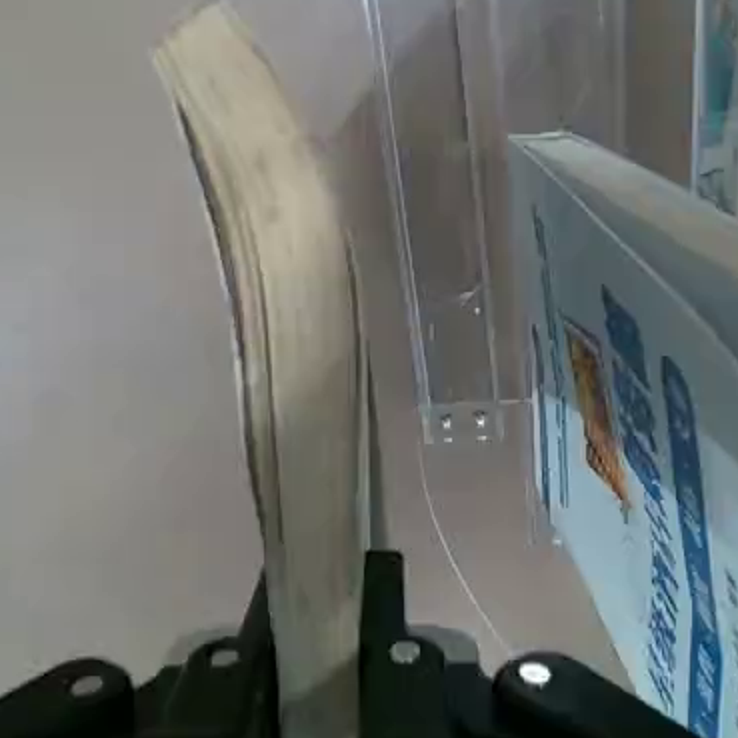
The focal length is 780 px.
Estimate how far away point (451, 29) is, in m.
0.356
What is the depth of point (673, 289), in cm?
16.8
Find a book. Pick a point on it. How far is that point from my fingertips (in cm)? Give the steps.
Where the fingertips would meet: pixel (340, 582), depth ≈ 15.6 cm
Book: pixel (271, 207), depth ≈ 12.1 cm
Forward = object depth − fingertip depth = 12.1 − 15.6 = -3.5 cm
Right of the fingertips ≈ -0.9 cm
Down from the fingertips ≈ -7.1 cm
Distance = √(forward² + right² + down²) = √((-3.5)² + (-0.9)² + (-7.1)²) = 8.0 cm
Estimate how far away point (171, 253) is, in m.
0.419
